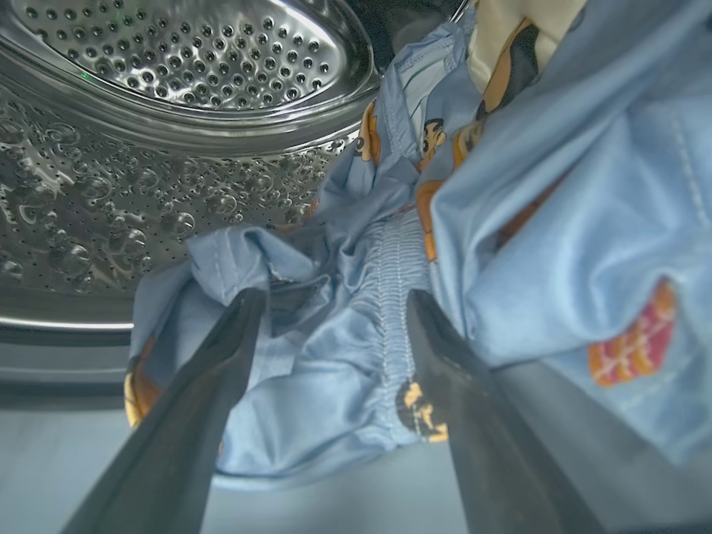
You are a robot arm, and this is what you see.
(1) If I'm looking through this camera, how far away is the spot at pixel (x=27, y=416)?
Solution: About 12.8 cm.
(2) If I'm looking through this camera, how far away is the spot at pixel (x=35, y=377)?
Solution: About 13.4 cm.
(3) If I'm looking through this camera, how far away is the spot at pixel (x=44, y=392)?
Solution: About 13.3 cm.
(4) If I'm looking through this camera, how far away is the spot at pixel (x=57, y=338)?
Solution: About 14.6 cm.
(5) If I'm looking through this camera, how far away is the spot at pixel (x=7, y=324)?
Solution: About 13.9 cm.
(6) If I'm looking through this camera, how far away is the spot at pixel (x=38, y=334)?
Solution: About 14.4 cm.
